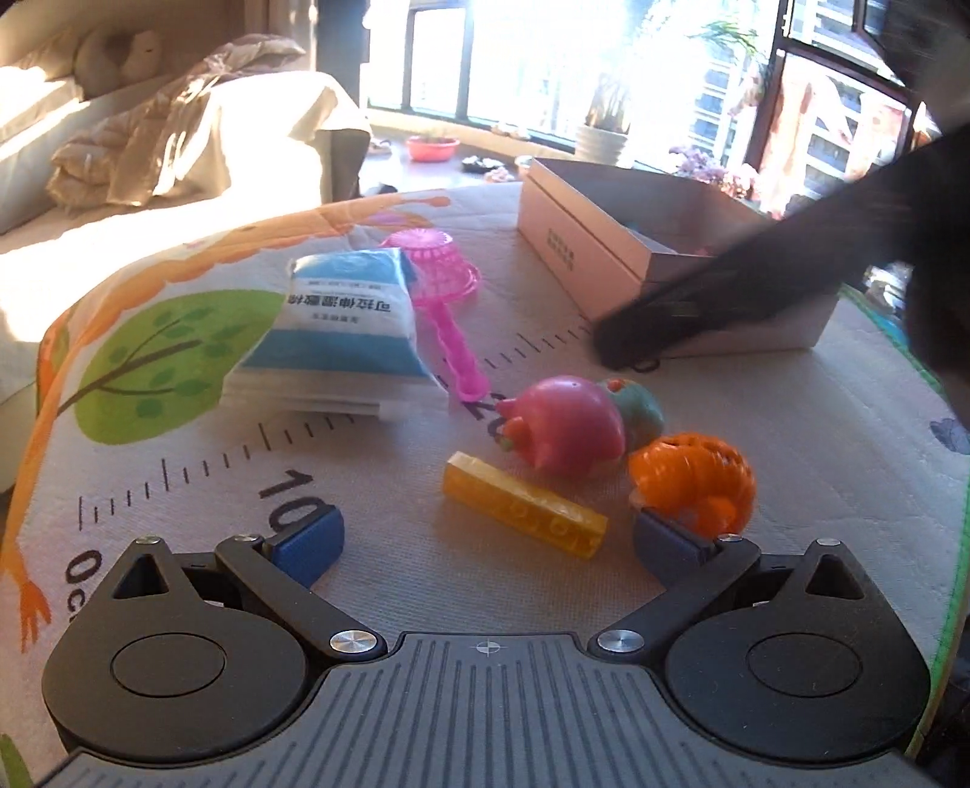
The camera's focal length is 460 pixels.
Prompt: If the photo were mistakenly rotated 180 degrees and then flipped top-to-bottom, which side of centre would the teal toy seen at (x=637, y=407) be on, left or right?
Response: Left.

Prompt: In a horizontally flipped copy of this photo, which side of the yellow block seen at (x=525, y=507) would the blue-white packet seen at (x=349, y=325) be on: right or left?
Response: Right.

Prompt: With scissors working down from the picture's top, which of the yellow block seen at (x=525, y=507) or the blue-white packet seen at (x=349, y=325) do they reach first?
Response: The blue-white packet.

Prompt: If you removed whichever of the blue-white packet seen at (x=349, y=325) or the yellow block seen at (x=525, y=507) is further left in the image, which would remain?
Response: The yellow block.

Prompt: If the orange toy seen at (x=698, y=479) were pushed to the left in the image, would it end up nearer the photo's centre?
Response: Yes.

